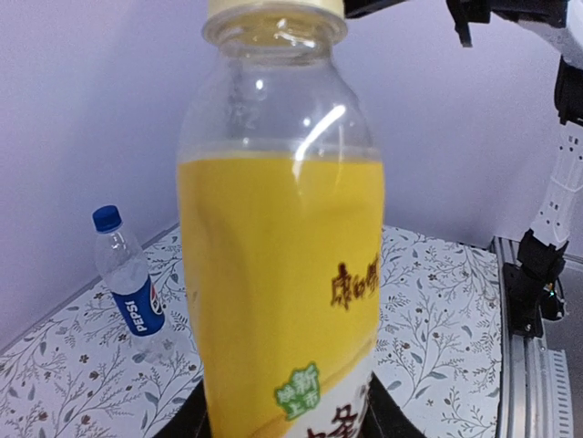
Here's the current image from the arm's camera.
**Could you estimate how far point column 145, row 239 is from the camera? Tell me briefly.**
It's 664 mm away.

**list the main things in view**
two bottles, floral-patterned surface, robot arm, metal rail, plain wall

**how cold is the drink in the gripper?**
can't tell temperature from a photo

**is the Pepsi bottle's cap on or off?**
The cap is on.

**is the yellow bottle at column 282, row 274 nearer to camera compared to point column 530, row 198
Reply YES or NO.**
YES.

